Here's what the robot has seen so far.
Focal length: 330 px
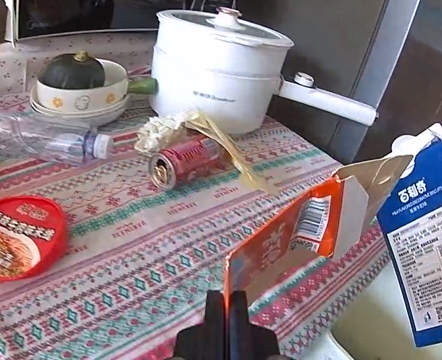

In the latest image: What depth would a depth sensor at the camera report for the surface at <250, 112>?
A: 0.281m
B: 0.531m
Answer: B
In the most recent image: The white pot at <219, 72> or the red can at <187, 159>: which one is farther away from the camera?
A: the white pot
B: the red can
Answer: A
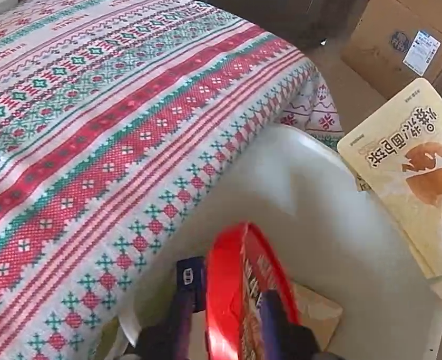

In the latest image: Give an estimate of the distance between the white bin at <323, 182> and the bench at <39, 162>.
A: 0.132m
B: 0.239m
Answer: B
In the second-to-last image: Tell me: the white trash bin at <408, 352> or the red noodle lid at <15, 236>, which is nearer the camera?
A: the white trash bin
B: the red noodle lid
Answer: B
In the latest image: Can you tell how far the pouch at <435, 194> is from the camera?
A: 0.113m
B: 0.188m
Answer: B
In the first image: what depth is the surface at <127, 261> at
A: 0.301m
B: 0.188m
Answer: A
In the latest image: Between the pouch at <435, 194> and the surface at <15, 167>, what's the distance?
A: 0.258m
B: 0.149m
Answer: A
